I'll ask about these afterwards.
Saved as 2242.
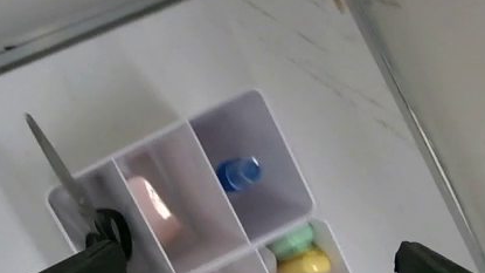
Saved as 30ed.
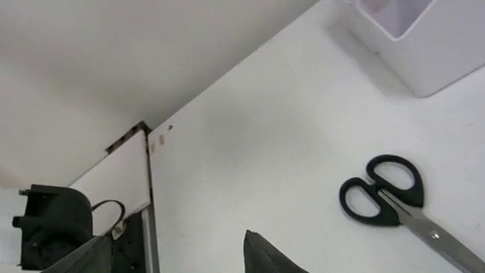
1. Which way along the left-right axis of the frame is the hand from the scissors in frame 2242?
right
